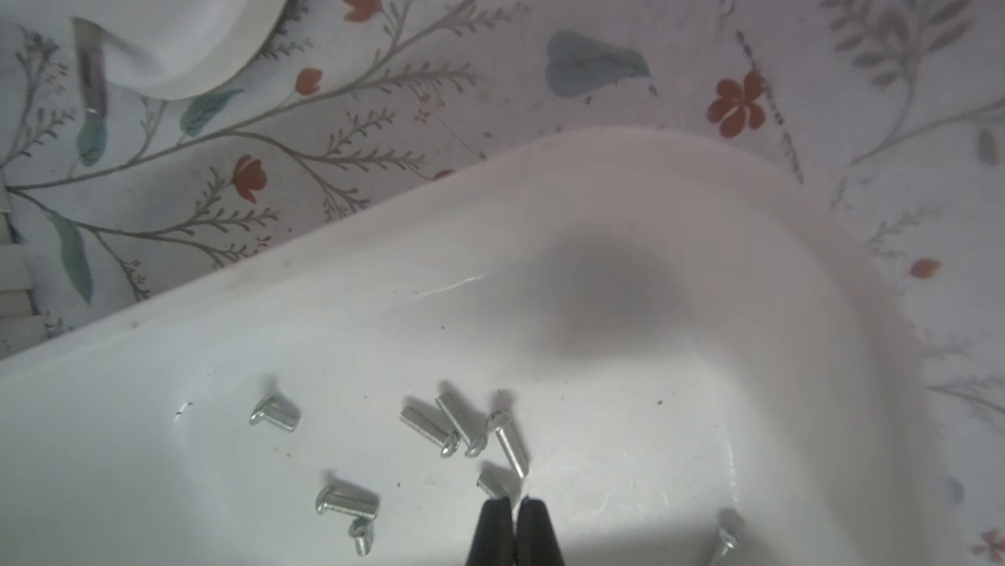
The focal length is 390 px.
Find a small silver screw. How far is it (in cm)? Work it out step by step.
Location: (270, 410)
Endpoints: (255, 408), (299, 417)
Size in the image = √((299 - 255)² + (417 - 408)²) = 45 px
True size ≈ 1.7 cm
Distance from the camera = focal length · true size / size in the image = 390 · 1.7 / 45 = 14.7 cm
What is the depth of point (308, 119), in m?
0.142
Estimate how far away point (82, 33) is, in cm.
10.9
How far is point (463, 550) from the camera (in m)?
0.152
